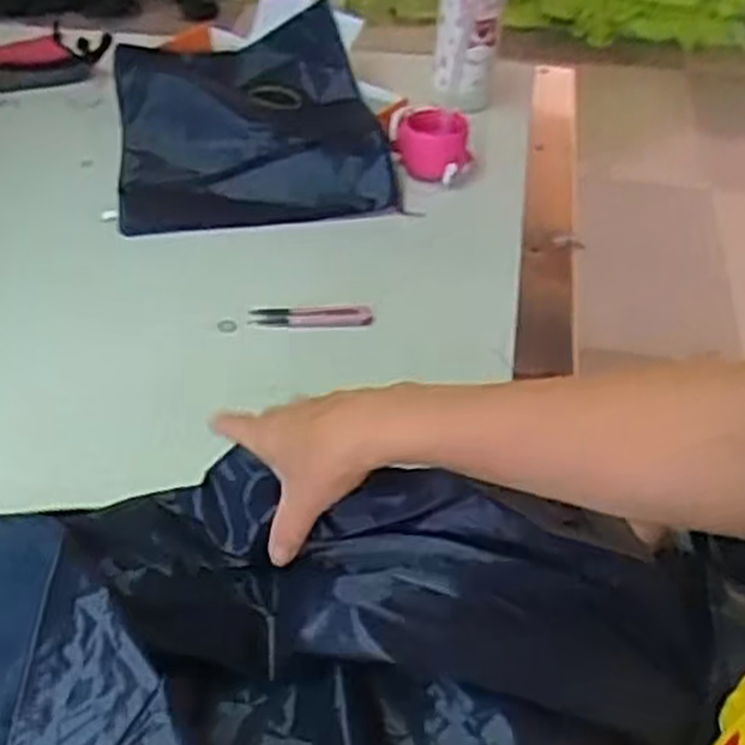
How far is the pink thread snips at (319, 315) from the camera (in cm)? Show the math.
Endpoints: (249, 319), (373, 315)
Actual size ~ 10.8 cm
Size in the image = sqrt((373 - 249)**2 + (319 - 315)**2) = 124 px
Focal length ~ 910 px
Depth = focal length * actual size / size in the image = 910 * 10.8 / 124 = 79.3 cm
